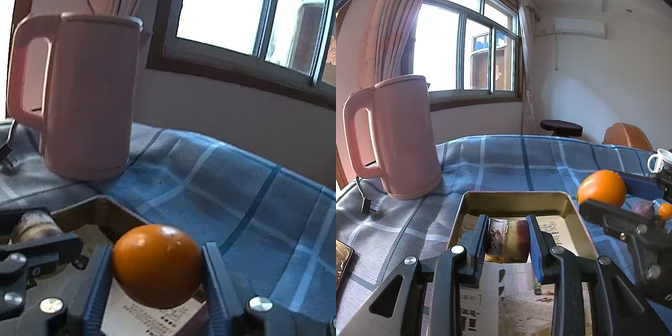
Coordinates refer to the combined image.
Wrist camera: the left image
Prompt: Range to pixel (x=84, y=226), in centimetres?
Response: Looks like 27.7 cm.

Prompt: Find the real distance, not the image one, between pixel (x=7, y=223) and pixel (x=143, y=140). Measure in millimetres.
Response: Around 365 mm.

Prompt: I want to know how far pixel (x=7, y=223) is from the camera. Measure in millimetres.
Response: Around 146 mm.

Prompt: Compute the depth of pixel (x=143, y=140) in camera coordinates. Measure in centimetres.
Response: Roughly 49.8 cm.

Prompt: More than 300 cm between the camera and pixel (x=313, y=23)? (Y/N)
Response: N.

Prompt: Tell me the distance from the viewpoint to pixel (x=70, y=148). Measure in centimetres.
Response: Roughly 37.3 cm from the viewpoint.

